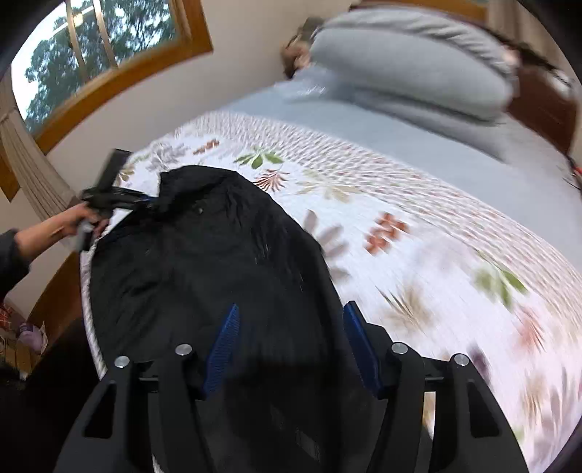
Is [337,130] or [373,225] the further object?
[337,130]

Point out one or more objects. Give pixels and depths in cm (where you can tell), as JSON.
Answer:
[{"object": "window", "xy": [95, 47]}, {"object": "pants", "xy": [204, 262], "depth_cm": 33.5}]

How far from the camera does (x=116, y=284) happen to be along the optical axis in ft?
1.024

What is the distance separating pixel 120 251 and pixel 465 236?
655mm

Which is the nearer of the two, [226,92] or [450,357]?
[450,357]

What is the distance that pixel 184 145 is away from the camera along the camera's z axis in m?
0.679

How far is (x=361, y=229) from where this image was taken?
0.368 meters

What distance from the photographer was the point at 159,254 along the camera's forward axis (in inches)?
13.66

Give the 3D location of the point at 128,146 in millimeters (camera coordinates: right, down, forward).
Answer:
(-1013, -633, 1017)

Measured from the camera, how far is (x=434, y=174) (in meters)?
0.423

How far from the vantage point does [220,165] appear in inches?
22.01

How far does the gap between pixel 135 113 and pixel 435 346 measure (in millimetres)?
1645

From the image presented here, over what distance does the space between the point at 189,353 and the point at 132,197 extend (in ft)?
1.247

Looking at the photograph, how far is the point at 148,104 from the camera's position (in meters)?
0.966

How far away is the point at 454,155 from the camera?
1.486 ft

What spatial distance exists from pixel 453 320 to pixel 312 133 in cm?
58.9

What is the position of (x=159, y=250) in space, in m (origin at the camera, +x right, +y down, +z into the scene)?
(-0.237, 0.007, 0.352)

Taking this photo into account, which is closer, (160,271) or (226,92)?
(160,271)
